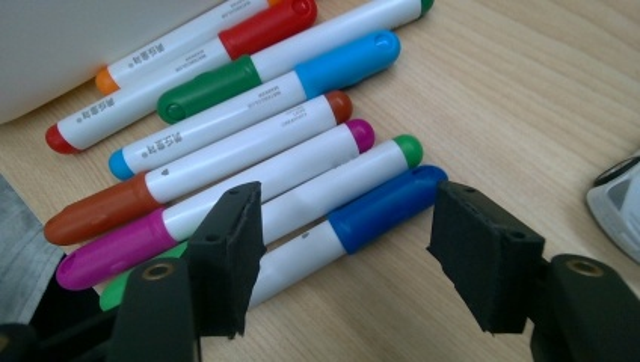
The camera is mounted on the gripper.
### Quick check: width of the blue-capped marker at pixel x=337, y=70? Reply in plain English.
Looks like 1.4 centimetres.

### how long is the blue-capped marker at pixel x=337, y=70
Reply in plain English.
Roughly 13.1 centimetres.

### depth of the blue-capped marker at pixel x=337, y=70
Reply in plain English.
13.8 centimetres, roughly.

